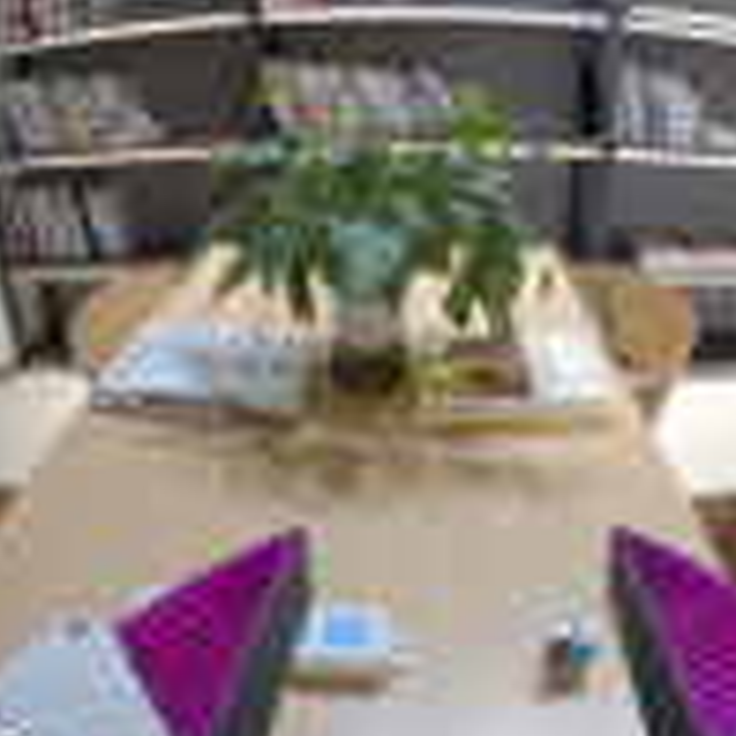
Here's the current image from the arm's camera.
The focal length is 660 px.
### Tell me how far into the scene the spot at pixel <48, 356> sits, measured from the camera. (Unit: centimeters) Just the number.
248.2

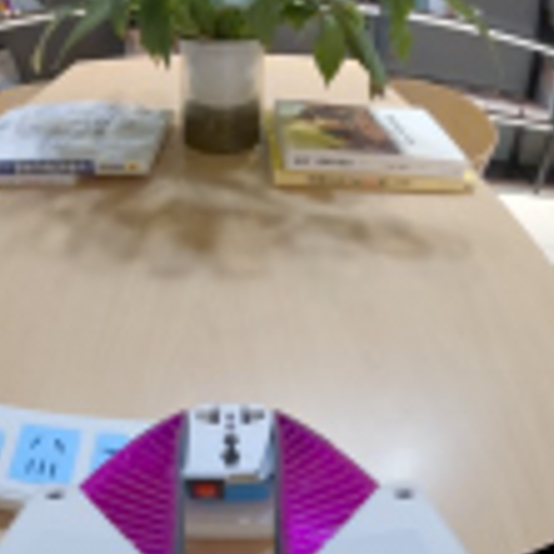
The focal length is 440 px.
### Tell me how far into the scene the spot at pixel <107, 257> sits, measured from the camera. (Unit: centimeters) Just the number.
33.7

